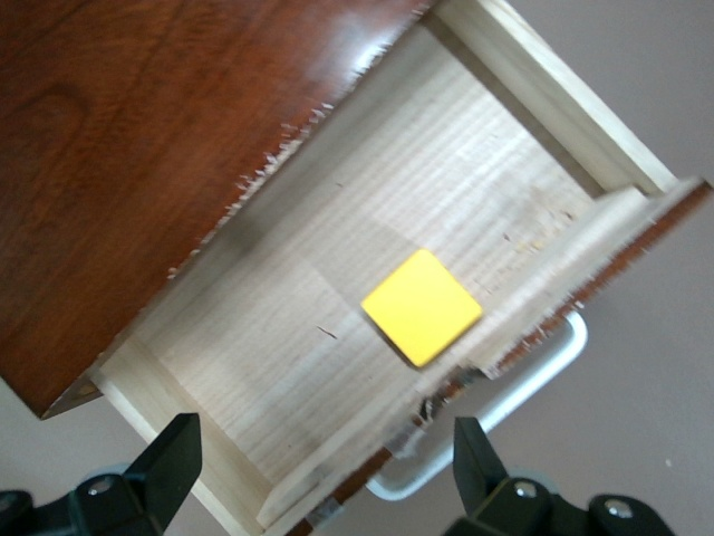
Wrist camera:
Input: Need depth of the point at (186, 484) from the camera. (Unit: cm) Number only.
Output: 13.8
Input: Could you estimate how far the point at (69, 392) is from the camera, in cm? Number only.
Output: 23.8
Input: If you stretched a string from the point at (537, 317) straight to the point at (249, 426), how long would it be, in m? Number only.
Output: 0.212
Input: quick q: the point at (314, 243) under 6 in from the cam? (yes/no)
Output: no
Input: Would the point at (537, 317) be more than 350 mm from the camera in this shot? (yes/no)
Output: no
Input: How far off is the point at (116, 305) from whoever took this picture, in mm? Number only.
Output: 224
